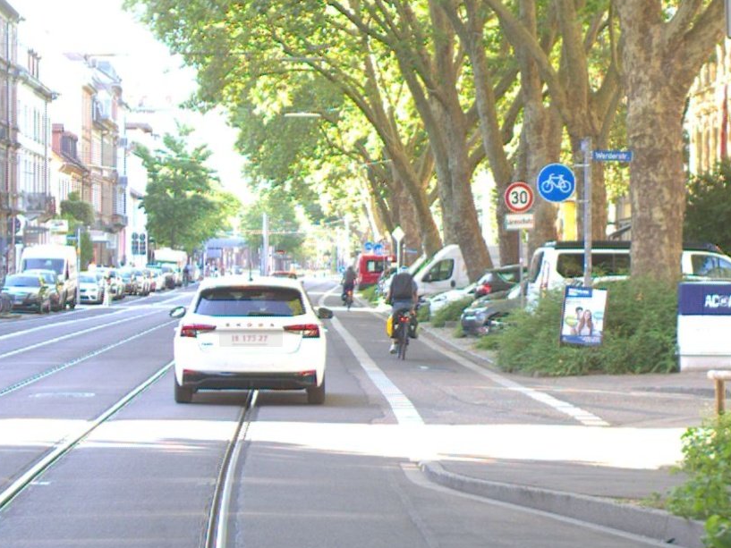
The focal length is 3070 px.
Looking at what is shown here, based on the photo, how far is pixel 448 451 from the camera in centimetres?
2654

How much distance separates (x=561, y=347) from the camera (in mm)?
47208

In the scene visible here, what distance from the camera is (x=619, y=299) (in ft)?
154

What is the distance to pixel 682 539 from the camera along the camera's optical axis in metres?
18.3

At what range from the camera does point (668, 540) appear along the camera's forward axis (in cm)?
1846

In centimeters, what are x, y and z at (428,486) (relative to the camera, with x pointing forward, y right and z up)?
(2216, 45, -153)

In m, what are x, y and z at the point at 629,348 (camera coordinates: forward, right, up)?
(46.65, 4.01, -1.13)

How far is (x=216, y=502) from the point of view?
2005 cm

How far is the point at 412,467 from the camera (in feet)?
80.7

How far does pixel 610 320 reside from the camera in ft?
154

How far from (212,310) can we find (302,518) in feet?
49.0

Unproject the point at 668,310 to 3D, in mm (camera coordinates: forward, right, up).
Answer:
(47432, 4676, -568)

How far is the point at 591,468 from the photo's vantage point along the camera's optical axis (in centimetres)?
2398
